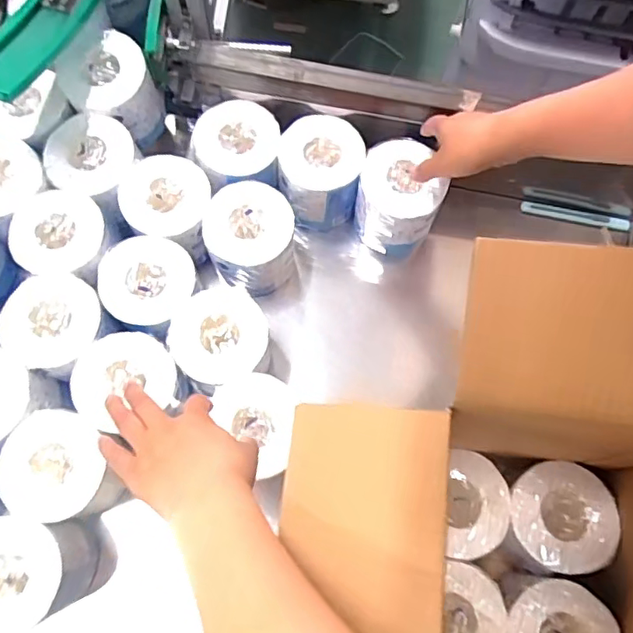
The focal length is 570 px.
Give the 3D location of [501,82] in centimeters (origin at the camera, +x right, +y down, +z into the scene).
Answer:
(31.6, -39.8, 96.8)

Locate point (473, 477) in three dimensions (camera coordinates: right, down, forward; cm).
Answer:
(14.7, 15.1, 53.4)

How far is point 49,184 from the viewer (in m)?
0.62

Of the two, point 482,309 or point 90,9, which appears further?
point 90,9

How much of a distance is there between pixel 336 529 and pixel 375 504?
1.08 inches

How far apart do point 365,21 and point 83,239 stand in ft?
5.60

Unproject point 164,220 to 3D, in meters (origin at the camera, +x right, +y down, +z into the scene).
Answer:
(-0.164, -0.104, 0.613)

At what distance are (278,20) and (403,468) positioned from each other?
1.89 m

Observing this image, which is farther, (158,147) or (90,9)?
(158,147)

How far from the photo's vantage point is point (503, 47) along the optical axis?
94.5cm

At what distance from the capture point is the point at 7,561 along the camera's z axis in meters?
0.50

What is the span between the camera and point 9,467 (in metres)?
0.52

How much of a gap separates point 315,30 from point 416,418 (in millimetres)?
1889

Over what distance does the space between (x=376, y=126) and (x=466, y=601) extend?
1.659ft

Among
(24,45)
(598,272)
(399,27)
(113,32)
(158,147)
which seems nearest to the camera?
(598,272)

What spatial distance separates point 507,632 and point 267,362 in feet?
1.18

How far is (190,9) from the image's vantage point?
66.8 centimetres

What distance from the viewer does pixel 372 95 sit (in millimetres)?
626

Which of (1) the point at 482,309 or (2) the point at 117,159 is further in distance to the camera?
(2) the point at 117,159

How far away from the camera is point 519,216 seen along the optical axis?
2.563 ft

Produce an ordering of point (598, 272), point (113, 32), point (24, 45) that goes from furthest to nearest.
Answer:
point (113, 32) > point (24, 45) > point (598, 272)

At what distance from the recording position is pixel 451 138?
20.69 inches

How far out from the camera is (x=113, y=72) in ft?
2.10
